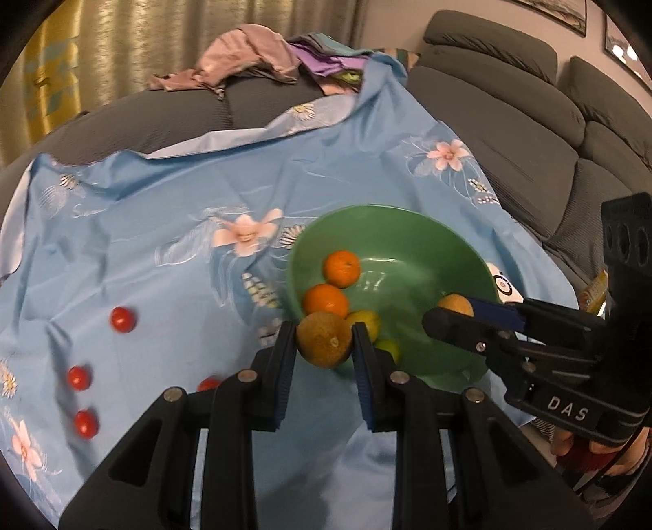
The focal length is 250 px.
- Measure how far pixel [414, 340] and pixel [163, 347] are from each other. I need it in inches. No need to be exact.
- Around 11 inches, point to point.
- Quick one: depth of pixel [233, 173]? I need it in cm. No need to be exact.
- 44 centimetres or so.
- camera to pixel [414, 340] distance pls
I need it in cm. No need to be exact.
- That's 25 centimetres.
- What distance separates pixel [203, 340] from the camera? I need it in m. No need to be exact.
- I'd say 0.23 metres.
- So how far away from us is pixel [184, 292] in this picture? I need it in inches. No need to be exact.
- The depth is 10 inches.
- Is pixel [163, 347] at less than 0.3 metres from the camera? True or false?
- True.
